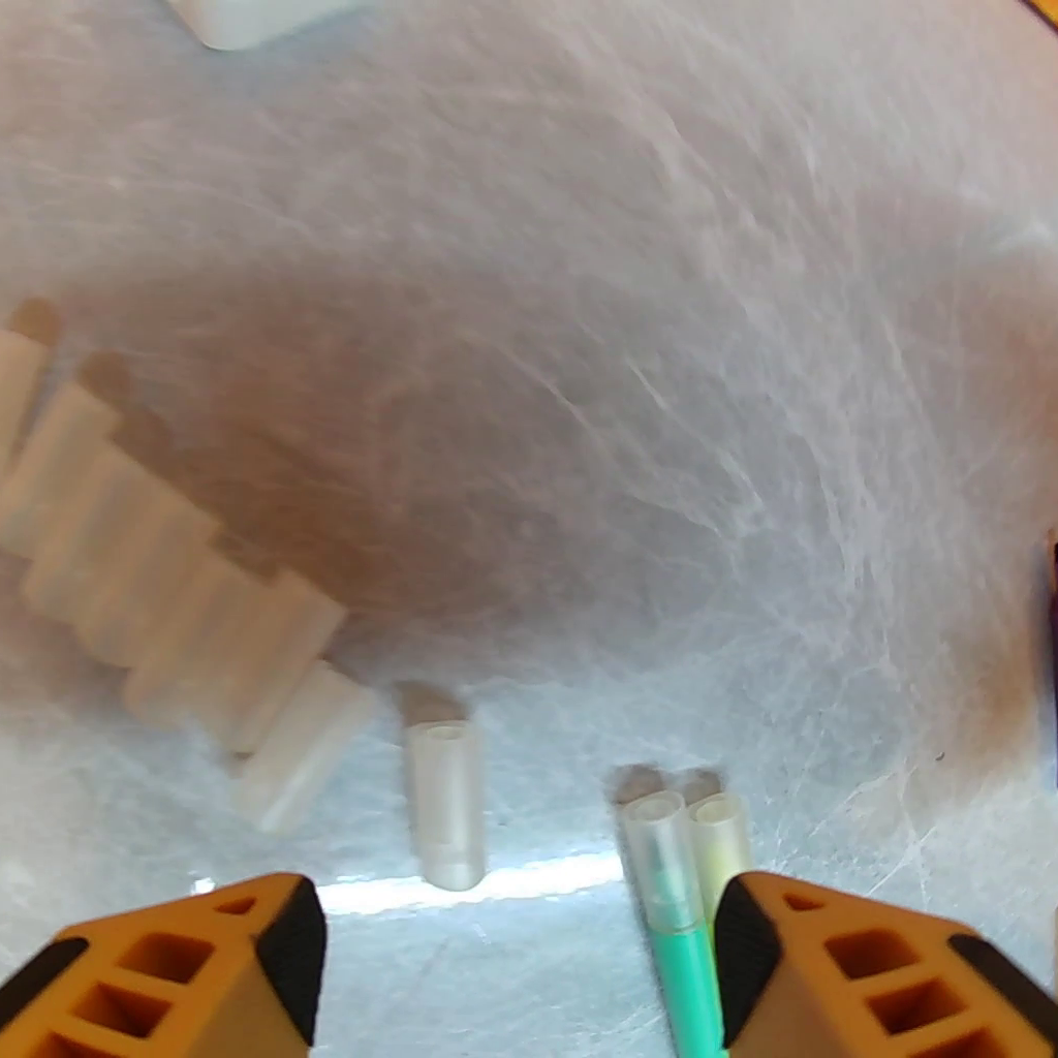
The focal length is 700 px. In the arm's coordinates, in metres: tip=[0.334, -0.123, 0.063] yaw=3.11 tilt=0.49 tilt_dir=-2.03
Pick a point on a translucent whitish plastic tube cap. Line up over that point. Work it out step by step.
Translucent whitish plastic tube cap: at (445, 754)
Spot straight below the gripper: (412, 764)
Offset right in the image ≈ 0.007 m
Offset up in the image ≈ 0.002 m
Image right, in the arm's axes = (cos(yaw), sin(yaw)) = (cos(3.11), sin(3.11)) = (-1.000, 0.032)
Image up, in the arm's axes = (-sin(yaw), cos(yaw)) = (-0.032, -1.000)
Move = offset right * image right + offset up * image up = 0.007 * (-1.000, 0.032) + 0.002 * (-0.032, -1.000) = (-0.007, -0.002) m
New position = tip + move = (0.334, -0.123) + (-0.007, -0.002) = (0.327, -0.125) m
Length of the move = sqrt((-0.007)^2 + (-0.002)^2) = 0.007 m
Lined up before the move (within 0.02 m)? 0.007 < 0.02, so yes
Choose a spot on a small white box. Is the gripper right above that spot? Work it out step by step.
Small white box: at (224, 24)
Spot straight below the gripper: (412, 764)
Offset right in the image ≈ -0.051 m
Offset up in the image ≈ 0.170 m
Image right, in the arm's axes = (cos(yaw), sin(yaw)) = (cos(3.11), sin(3.11)) = (-1.000, 0.032)
Image up, in the arm's axes = (-sin(yaw), cos(yaw)) = (-0.032, -1.000)
Move = offset right * image right + offset up * image up = -0.051 * (-1.000, 0.032) + 0.170 * (-0.032, -1.000) = (0.046, -0.172) m
New position = tip + move = (0.334, -0.123) + (0.046, -0.172) = (0.380, -0.295) m
Length of the move = sqrt(0.046^2 + (-0.172)^2) = 0.178 m
Lined up (within 0.02 m)? 0.178 >= 0.02, so no
